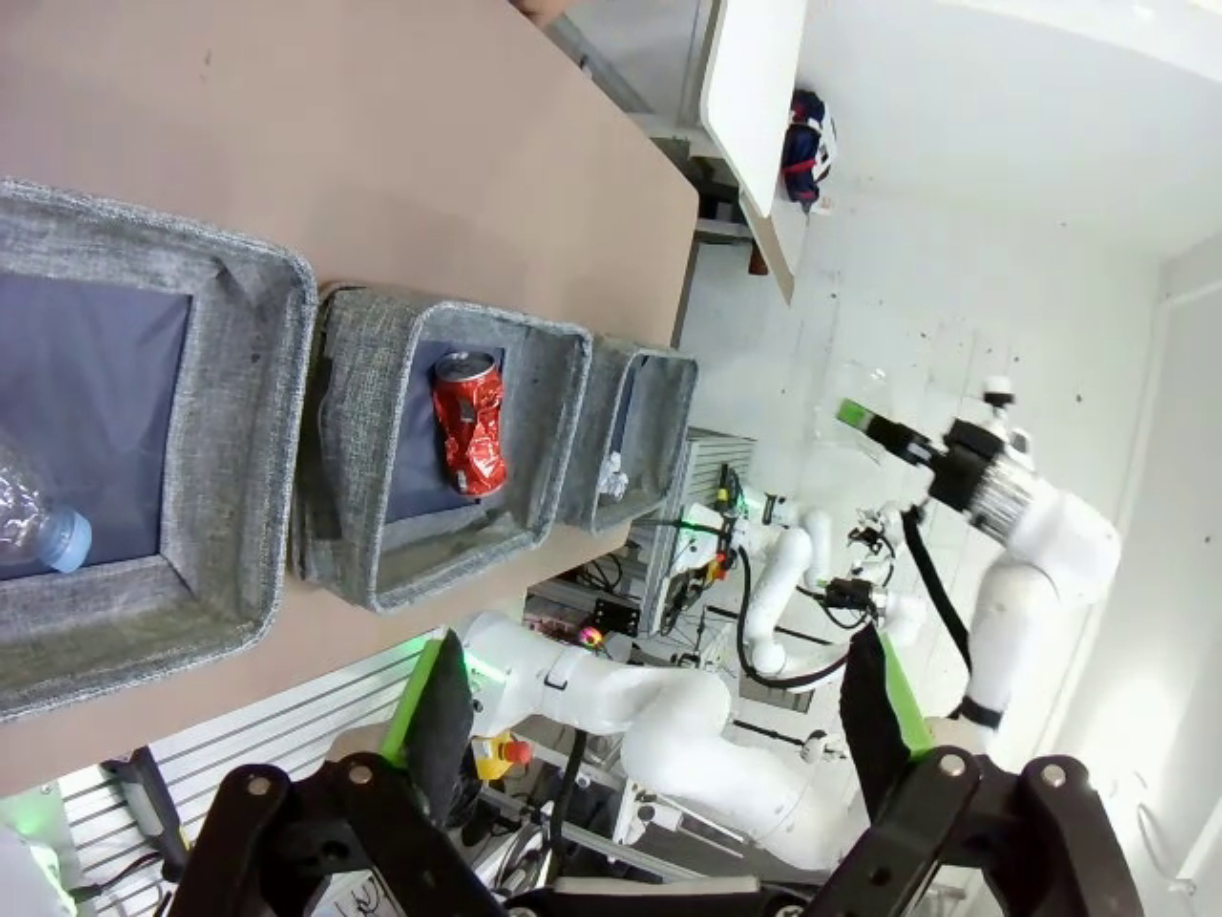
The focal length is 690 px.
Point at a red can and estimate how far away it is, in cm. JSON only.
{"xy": [468, 390], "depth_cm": 55.3}
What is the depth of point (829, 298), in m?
3.49
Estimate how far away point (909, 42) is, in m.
1.83
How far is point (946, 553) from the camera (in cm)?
334.8
